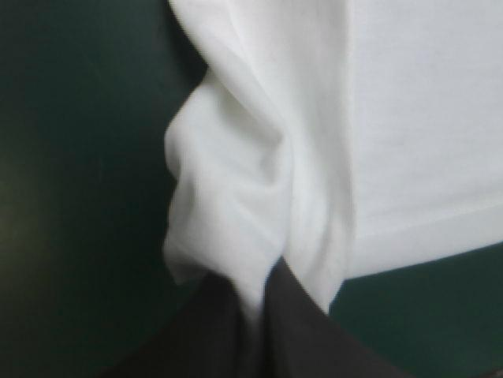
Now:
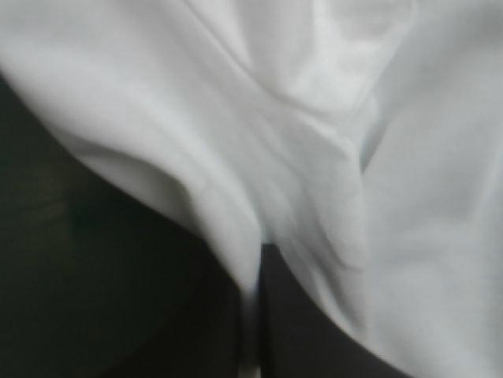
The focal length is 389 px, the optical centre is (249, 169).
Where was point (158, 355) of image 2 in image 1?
on the gripper
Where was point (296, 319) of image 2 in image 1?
on the gripper
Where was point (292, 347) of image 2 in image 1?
on the gripper
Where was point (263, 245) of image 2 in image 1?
moved
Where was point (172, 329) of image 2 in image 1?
on the gripper
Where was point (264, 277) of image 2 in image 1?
on the gripper
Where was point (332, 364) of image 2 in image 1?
on the gripper
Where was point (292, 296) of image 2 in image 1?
on the gripper
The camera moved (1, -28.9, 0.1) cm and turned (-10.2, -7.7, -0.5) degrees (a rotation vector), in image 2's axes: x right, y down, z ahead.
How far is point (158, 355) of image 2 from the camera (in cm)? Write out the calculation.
Same point in image 1: it moves with the camera, so can't triangulate
Depth by eye ≈ 6.4 cm
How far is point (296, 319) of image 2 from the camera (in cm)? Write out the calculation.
Same point in image 1: it moves with the camera, so can't triangulate
Depth by eye ≈ 7.7 cm
